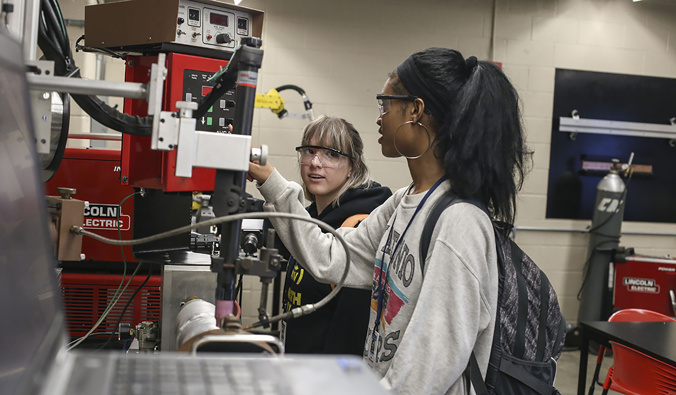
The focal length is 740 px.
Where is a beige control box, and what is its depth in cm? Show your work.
Pixel: (64, 223)
Edges: (64, 187), (67, 260)
Apparent size = sqrt((67 - 64)^2 + (260 - 187)^2) = 73 px
Actual size ≈ 16.8 cm
Distance = focal length * actual size / apparent size = 740 * 16.8 / 73 = 170.3 cm
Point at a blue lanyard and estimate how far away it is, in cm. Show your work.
Pixel: (395, 248)
Edges: (374, 328), (444, 175)
Apparent size = sqrt((444 - 374)^2 + (328 - 175)^2) = 168 px
Actual size ≈ 39.7 cm
Distance = focal length * actual size / apparent size = 740 * 39.7 / 168 = 174.9 cm
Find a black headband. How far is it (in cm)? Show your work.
Pixel: (422, 88)
Edges: (401, 64), (445, 118)
Apparent size = sqrt((445 - 401)^2 + (118 - 64)^2) = 70 px
Actual size ≈ 16.1 cm
Distance = focal length * actual size / apparent size = 740 * 16.1 / 70 = 170.2 cm
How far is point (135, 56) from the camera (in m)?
1.980
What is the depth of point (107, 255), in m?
2.242
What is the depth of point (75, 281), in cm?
219.1
